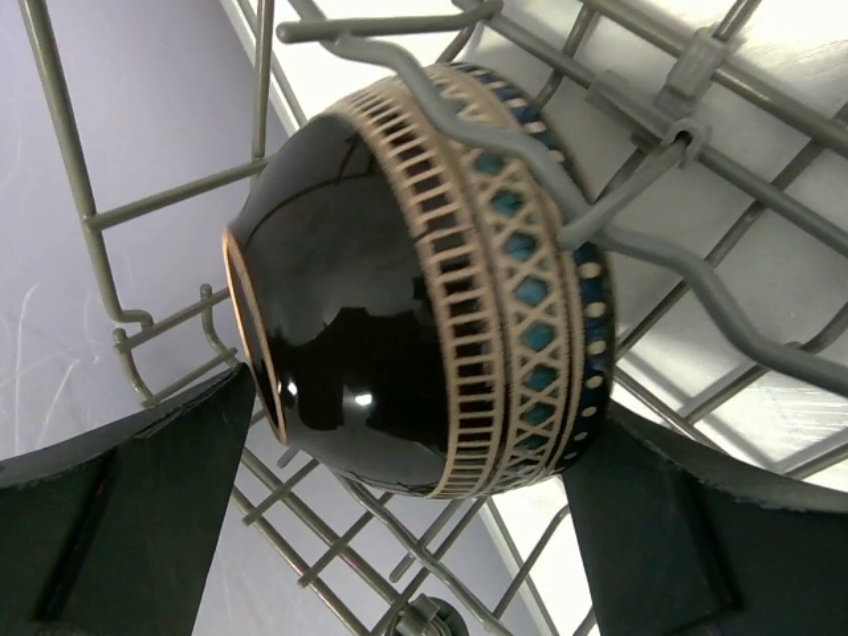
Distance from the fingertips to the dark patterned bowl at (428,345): 6.2 centimeters.
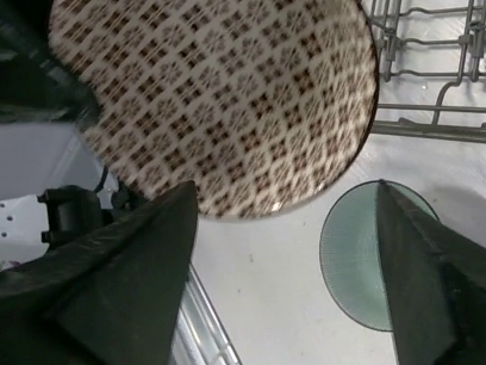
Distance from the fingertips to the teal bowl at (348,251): 27.1 centimeters.
